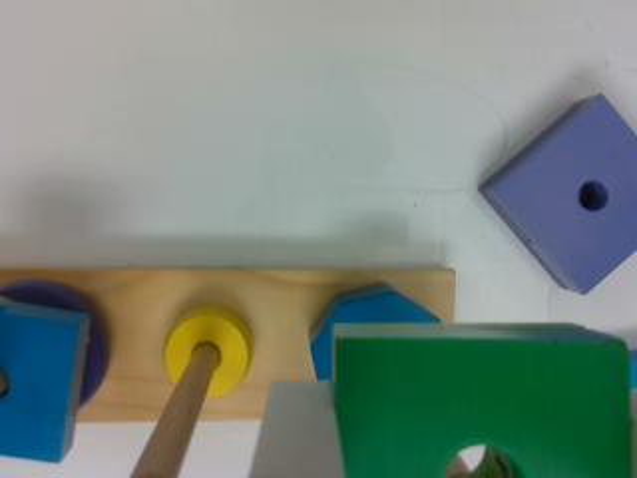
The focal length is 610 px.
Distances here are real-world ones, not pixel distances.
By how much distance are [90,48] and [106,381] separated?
0.605 feet

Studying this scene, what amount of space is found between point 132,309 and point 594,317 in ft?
0.888

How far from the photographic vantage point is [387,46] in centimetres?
34.9

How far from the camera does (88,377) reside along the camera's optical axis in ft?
1.058

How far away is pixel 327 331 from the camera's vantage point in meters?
0.075

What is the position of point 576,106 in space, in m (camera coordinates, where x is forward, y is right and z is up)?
(0.350, 0.146, 0.075)

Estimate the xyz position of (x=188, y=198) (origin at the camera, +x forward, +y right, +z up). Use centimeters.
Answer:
(35.2, -7.5, 2.3)

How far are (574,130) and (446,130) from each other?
68mm

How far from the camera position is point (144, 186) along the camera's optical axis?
1.149 feet

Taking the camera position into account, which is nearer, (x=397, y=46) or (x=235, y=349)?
(x=235, y=349)

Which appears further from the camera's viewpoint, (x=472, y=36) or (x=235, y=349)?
(x=472, y=36)

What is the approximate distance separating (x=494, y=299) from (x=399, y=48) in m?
0.158

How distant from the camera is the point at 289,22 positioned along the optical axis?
345 mm

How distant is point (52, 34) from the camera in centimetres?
34.0

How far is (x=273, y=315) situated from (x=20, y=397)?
0.427 feet

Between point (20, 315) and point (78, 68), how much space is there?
0.144m

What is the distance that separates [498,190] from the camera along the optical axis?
33.6 centimetres

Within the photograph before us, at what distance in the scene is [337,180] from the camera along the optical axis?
35.5cm

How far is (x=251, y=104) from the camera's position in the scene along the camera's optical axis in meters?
0.349

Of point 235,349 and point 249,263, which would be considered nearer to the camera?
point 235,349

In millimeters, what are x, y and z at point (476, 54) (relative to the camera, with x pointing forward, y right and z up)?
(352, 90, 105)
